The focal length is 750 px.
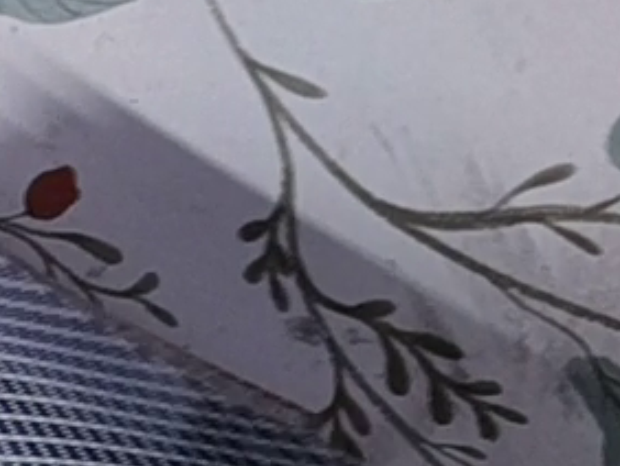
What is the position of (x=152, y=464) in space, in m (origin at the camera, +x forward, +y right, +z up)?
(0.103, -0.023, -0.033)

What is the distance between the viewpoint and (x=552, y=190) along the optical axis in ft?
0.308

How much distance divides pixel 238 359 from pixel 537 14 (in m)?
0.064

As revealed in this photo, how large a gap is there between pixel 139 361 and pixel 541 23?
73 mm

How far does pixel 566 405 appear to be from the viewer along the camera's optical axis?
0.097 m

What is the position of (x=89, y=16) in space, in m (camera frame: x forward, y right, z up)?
(0.110, -0.035, 0.033)

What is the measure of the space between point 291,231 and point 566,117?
4.0 cm

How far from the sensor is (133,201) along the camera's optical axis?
0.111m

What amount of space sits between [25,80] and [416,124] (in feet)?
0.209

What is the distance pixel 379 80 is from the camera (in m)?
0.099

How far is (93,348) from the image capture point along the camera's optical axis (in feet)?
0.350

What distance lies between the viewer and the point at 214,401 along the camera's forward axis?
0.106 metres

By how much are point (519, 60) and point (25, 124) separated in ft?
0.253

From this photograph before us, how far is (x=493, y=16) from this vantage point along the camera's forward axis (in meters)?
0.093

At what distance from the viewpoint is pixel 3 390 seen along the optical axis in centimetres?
10.5

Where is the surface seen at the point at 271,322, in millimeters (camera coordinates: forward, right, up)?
(107, -6, -13)

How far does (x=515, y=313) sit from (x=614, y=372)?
16 mm

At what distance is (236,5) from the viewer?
0.339 ft
